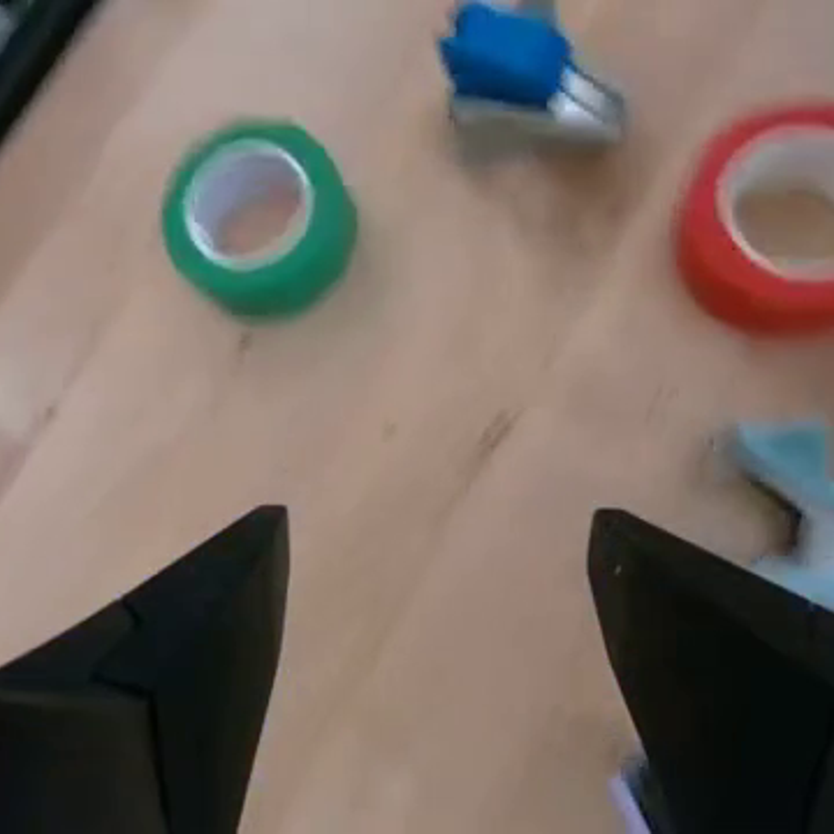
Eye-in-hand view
To have a horizontal scan of the image reach the red tape roll at column 825, row 149 before the green tape roll at column 258, row 158, should it begin at the right or left edge?
Answer:
right
Is it wrong to say the green tape roll at column 258, row 158 isn't to the left of the red tape roll at column 825, row 149?
Answer:
yes
